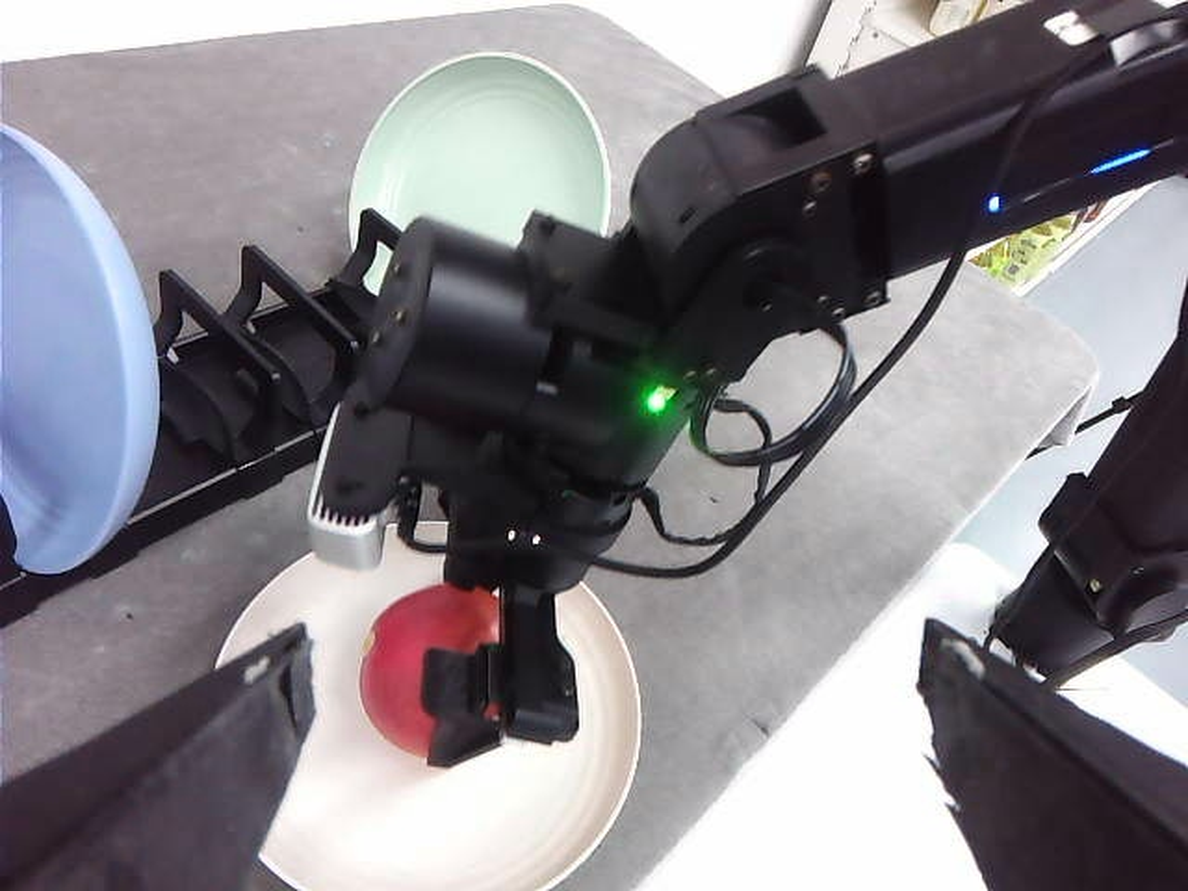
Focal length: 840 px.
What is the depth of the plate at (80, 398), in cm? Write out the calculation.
Actual span ≈ 16.4 cm
Edges: (79, 180), (79, 563)
Span in the image = 563 - 180 = 383 px
Depth = focal length · actual span / span in the image = 840 · 16.4 / 383 = 36.0 cm
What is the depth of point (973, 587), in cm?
59.8
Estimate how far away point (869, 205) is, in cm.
22.3
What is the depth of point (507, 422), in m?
0.259
